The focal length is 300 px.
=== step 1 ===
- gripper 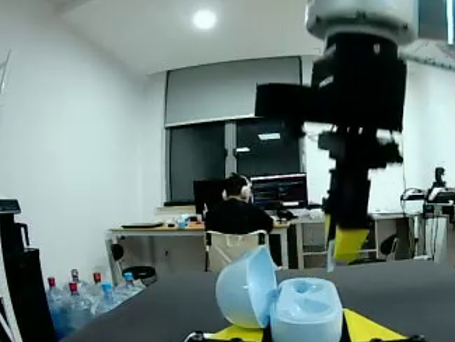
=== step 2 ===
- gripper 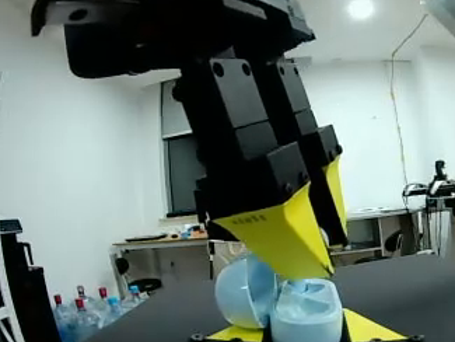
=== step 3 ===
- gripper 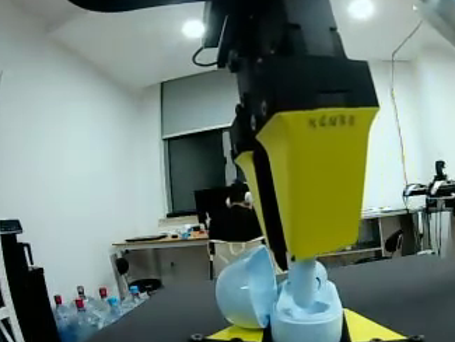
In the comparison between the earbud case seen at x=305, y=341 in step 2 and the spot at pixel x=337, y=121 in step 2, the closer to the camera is the earbud case seen at x=305, y=341 in step 2.
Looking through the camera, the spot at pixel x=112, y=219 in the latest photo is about 268 cm away.
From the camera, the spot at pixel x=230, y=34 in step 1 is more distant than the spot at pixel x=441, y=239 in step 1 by 82 cm.
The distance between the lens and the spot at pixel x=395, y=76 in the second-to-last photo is 265 cm.
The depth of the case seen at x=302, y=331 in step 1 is 8 cm.
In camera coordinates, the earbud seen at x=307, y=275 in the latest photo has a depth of 9 cm.
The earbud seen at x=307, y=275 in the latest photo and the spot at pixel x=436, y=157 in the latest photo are 292 cm apart.
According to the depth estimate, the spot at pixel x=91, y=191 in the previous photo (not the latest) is 247 cm from the camera.
